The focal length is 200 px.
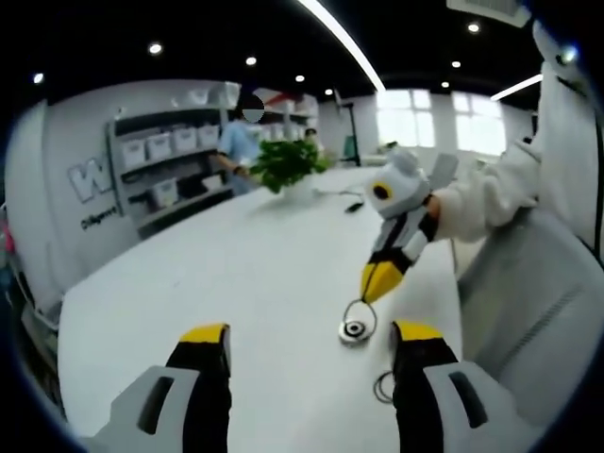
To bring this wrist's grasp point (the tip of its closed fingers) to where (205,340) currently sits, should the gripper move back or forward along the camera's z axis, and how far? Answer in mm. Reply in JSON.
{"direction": "back", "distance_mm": 32}

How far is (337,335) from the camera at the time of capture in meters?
0.261

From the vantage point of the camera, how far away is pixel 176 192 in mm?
1919

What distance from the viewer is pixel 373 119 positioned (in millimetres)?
4282

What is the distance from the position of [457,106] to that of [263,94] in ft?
14.570

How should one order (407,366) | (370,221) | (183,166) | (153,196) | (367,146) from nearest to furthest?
(407,366) < (370,221) < (153,196) < (183,166) < (367,146)

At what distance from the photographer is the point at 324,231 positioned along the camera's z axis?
0.595m

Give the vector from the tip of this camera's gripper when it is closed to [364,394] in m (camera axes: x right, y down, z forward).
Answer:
(0.063, 0.128, 0.054)

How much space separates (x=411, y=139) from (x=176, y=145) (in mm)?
4734

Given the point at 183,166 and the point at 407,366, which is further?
the point at 183,166

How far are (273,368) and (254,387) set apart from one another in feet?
0.126

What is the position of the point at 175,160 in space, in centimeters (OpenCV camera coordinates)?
(-170.2, -92.4, 207.6)

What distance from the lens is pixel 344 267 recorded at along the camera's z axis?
414mm

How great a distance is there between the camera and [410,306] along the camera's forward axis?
0.928 ft

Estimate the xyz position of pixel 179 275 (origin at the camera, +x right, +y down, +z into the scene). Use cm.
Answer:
(-34.3, 11.6, 45.8)

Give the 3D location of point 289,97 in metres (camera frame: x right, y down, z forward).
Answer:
(-0.387, -2.976, 3.716)

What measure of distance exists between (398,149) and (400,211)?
0.083 m

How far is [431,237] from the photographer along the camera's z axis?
0.216 meters

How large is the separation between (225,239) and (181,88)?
2853 millimetres

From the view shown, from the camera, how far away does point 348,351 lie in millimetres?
232

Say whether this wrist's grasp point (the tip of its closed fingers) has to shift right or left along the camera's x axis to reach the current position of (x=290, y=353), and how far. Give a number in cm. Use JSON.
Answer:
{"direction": "left", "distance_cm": 2.6}

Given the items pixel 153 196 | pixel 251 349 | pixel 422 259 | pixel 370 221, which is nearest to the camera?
pixel 251 349

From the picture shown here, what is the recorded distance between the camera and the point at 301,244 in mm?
539

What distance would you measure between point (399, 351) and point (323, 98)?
554.7 centimetres

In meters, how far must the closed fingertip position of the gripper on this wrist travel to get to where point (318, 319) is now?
0.197

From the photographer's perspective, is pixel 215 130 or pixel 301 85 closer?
pixel 215 130

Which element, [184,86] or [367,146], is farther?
[367,146]
